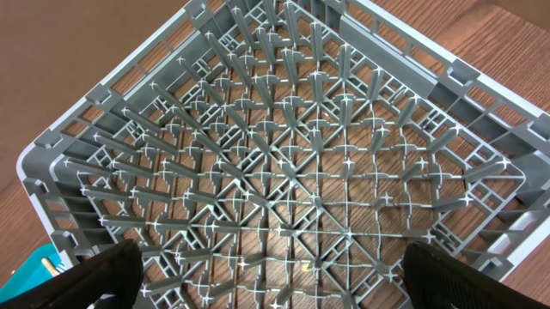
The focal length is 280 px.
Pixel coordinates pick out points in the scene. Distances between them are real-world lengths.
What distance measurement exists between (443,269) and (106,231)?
18.14 inches

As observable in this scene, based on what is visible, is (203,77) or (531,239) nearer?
(531,239)

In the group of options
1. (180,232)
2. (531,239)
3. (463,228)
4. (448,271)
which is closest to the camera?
(448,271)

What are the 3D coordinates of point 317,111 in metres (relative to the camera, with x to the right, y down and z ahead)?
(0.066, -0.062, 0.408)

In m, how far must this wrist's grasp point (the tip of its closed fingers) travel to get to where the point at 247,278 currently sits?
0.306

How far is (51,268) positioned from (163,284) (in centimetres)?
22.0

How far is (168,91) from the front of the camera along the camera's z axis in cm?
46.2

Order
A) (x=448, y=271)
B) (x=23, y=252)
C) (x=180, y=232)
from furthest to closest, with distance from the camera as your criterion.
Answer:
(x=23, y=252) → (x=180, y=232) → (x=448, y=271)

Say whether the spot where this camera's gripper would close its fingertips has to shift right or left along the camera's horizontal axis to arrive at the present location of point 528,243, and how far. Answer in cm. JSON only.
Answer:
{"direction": "right", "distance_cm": 22.9}

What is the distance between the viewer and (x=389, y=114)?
1.279 feet

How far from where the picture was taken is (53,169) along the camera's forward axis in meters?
0.416

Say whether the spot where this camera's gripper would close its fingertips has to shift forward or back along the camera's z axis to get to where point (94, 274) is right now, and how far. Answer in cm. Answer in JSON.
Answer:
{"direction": "back", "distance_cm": 2.4}

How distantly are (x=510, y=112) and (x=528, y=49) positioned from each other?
0.403 ft

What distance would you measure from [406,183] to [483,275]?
318mm

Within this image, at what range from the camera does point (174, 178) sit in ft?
1.405

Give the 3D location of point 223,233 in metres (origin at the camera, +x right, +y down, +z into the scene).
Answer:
(-0.068, 0.112, 0.390)

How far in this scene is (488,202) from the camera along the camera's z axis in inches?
13.24

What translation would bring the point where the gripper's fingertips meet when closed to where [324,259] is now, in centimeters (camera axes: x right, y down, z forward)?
(6.7, 10.2, 26.3)

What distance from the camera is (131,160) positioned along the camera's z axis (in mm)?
447

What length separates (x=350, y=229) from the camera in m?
0.361

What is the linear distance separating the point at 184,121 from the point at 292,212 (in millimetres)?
225

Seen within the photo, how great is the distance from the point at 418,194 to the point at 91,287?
37.0cm

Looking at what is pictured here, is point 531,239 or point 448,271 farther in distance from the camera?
point 531,239

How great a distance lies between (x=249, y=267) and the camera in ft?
1.203

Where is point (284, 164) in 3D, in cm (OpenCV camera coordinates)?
(1.5, 1.4, 36.6)

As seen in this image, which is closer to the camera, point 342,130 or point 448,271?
point 448,271

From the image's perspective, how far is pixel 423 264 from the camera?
0.084m
